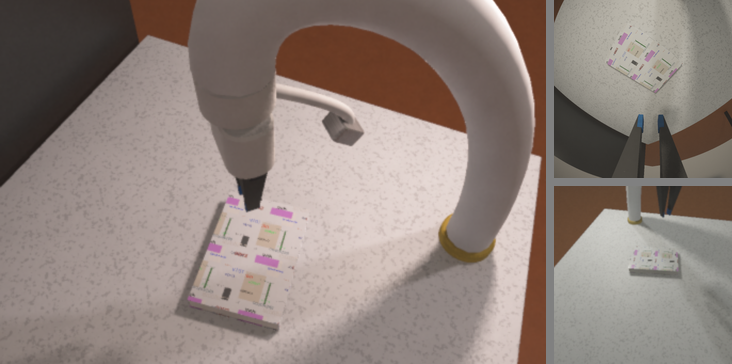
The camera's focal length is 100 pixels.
* **nearer of the point at (723, 107) and the point at (645, 14):** point at (645, 14)
* **the point at (567, 138) distance to camera (m):** 0.358
* **camera depth of the point at (650, 97) (m):** 0.389
* **the book at (642, 58) depth value (m):** 0.274
* **dist the point at (567, 138) to the book at (642, 58) (m):** 0.548
